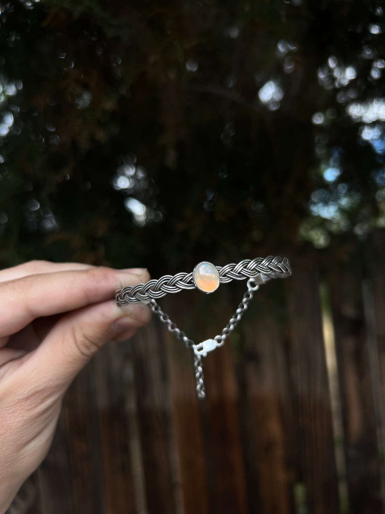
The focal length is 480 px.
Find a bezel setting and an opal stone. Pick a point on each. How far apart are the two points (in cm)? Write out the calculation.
Bezel setting: at (216, 272), depth ~ 15.8 cm
Opal stone: at (206, 277), depth ~ 15.8 cm
Difference in the image plane ~ 0.4 cm
Depth difference = 15.8 - 15.8 = 0.0 cm
Distance = sqrt(difference in the image plane**2 + depth difference**2) = sqrt(0.4**2 + 0.0**2) = 0.4 cm
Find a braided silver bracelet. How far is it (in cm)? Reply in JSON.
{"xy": [206, 285], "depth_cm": 15.8}
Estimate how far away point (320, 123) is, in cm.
23.4
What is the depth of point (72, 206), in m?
0.210
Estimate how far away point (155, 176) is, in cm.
23.1
